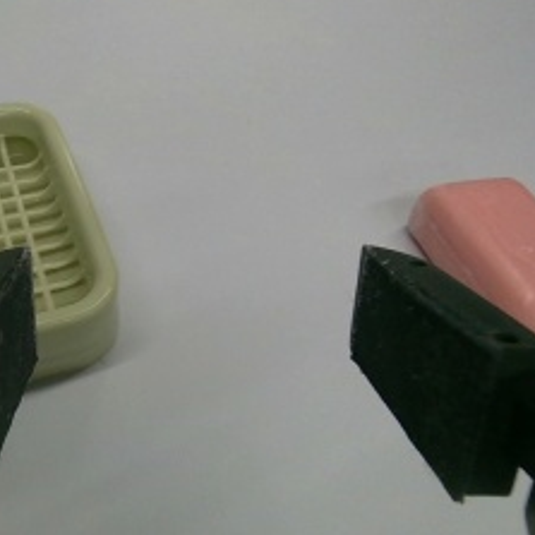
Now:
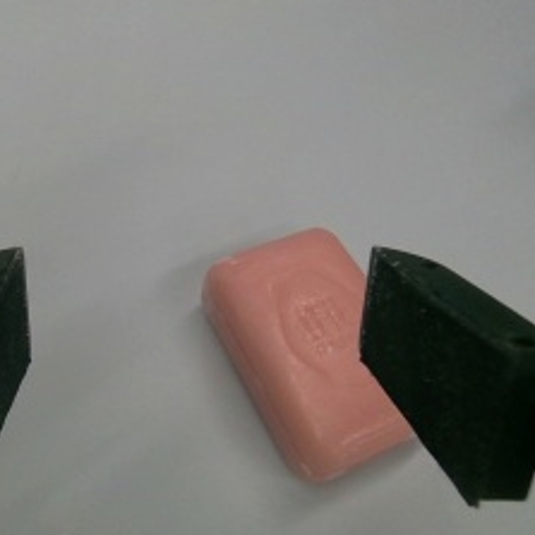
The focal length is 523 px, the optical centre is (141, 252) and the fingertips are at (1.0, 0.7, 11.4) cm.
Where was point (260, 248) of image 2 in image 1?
[463, 184]
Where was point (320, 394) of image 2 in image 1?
[528, 276]
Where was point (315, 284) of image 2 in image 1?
[510, 210]
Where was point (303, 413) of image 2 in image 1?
[517, 287]
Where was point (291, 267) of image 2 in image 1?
[491, 198]
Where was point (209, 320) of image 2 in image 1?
[413, 234]
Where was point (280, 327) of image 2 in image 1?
[490, 232]
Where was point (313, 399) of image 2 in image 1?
[524, 277]
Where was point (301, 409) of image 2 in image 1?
[515, 284]
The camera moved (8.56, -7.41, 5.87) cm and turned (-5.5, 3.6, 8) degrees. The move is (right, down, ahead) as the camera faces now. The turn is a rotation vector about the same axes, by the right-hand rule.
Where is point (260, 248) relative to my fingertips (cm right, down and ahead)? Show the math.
Match in image 1: (463, 184)
Lens distortion: small
Without the rotation = (463, 184) rotated by (5.5, -3.6, -8) degrees = (410, 94)
Disparity in y = 94 − 248 = -154 px
Pixels from centre = 94 − 252 = -158 px
Depth = (focal length × move down − pixels from centre × move ahead) ÷ disparity = (523 × (-7.41) − (-158) × 5.87) ÷ (-154) = (-3875.43 − (-927.46)) ÷ (-154) = -2947.97 ÷ (-154) = 19.1 cm
Right of the camera = (x − centre x) × depth ÷ focal length = (260 − 141) × 19.1 ÷ 523 = 4.3 cm
Down from the camera = (y − centre y) × depth ÷ focal length = (248 − 252) × 19.1 ÷ 523 = -0.1 cm
From the fingertips = (right, down, depth) − fingertips = (4.3, -0.1, 19.1) − (1.0, 0.7, 11.4) = (3.3, -0.8, 7.7) cm
Between the fingers? no
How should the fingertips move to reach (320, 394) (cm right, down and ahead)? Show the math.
Match in image 1: (528, 276)
Lens distortion: small
Without the rotation = (528, 276) rotated by (5.5, -3.6, -8) degrees = (477, 176)
Disparity in y = 176 − 394 = -218 px
Pixels from centre = 176 − 252 = -76 px
Depth = (focal length × move down − pixels from centre × move ahead) ÷ disparity = (523 × (-7.41) − (-76) × 5.87) ÷ (-218) = (-3875.43 − (-446.12)) ÷ (-218) = -3429.31 ÷ (-218) = 15.7 cm
Right of the camera = (x − centre x) × depth ÷ focal length = (320 − 141) × 15.7 ÷ 523 = 5.4 cm
Down from the camera = (y − centre y) × depth ÷ focal length = (394 − 252) × 15.7 ÷ 523 = 4.3 cm
From the fingertips = (right, down, depth) − fingertips = (5.4, 4.3, 15.7) − (1.0, 0.7, 11.4) = (4.4, 3.6, 4.3) cm
Between the fingers? no
